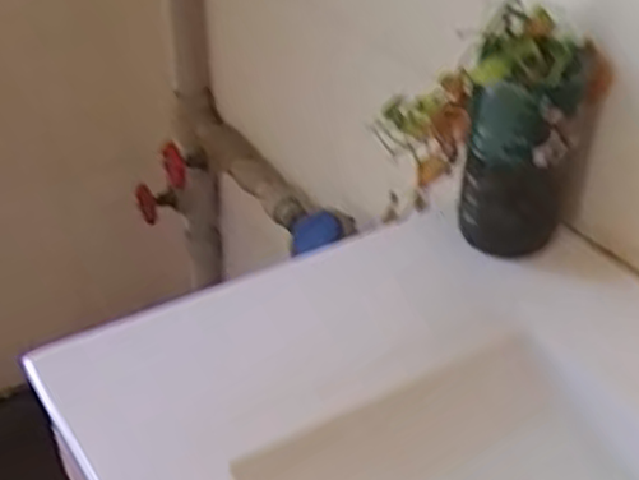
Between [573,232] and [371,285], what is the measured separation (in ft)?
0.631

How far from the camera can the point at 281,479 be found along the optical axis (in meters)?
0.588

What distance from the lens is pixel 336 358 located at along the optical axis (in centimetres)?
64.4

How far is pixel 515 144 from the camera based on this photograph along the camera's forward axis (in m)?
0.681

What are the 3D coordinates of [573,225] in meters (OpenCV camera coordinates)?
(0.222, -0.012, 0.767)

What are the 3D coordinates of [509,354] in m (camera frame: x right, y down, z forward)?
(0.143, 0.086, 0.653)

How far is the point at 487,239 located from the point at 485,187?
4.9 centimetres

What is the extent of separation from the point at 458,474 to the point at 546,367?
107mm

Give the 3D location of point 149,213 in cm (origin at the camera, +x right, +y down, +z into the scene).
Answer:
(-25.8, -3.8, 138.1)

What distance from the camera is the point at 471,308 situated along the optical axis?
0.687 m

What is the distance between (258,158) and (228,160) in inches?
4.81

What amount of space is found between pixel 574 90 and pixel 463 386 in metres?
0.241

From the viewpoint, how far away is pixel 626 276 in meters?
0.722

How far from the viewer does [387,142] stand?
2.837 ft

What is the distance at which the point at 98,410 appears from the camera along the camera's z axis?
2.056 feet

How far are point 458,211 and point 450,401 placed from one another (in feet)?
0.667

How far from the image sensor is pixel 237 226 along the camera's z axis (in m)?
1.478

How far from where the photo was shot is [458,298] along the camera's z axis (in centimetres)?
69.7
